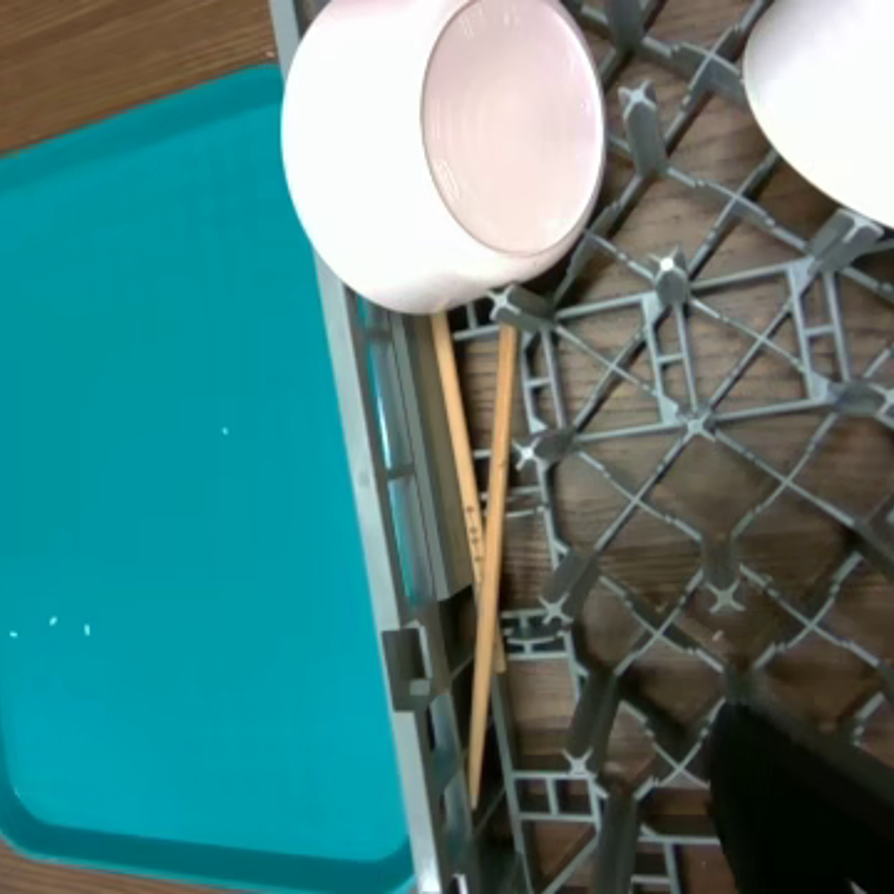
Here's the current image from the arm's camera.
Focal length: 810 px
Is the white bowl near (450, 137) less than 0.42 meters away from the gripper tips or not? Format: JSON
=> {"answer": true}
